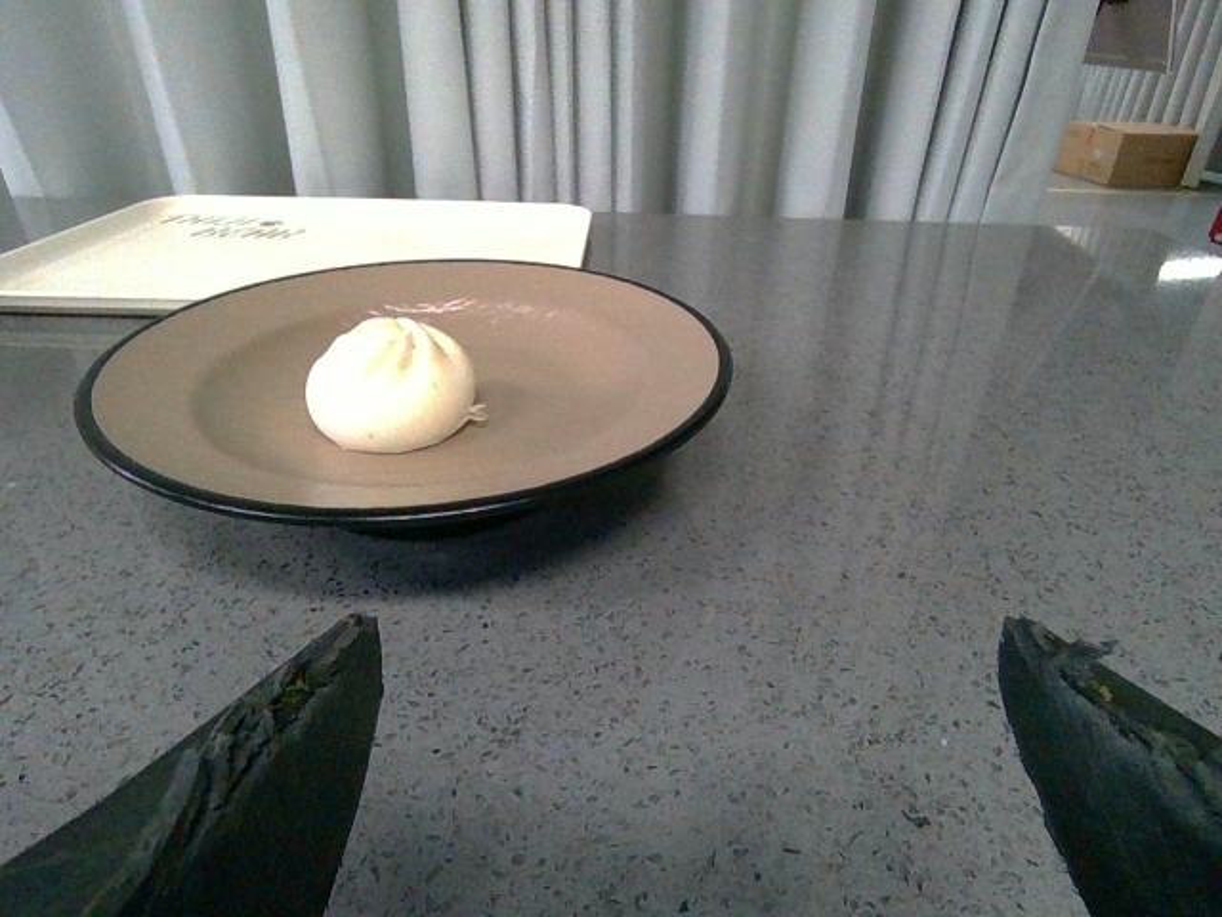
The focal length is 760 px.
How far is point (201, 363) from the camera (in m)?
0.280
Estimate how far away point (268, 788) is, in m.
0.072
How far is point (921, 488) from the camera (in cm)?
29.4
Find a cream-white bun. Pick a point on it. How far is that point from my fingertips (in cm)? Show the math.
Where the fingertips would meet: pixel (671, 638), depth ≈ 10.0 cm
Cream-white bun: pixel (394, 383), depth ≈ 25.0 cm
Forward = object depth − fingertip depth = 25.0 − 10.0 = 15.0 cm
Right of the fingertips ≈ -7.9 cm
Down from the fingertips ≈ -5.0 cm
Straight-line distance = √(forward² + right² + down²) = √(15.0² + (-7.9)² + (-5.0)²) = 17.7 cm
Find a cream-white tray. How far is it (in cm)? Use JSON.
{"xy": [117, 260], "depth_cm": 54.0}
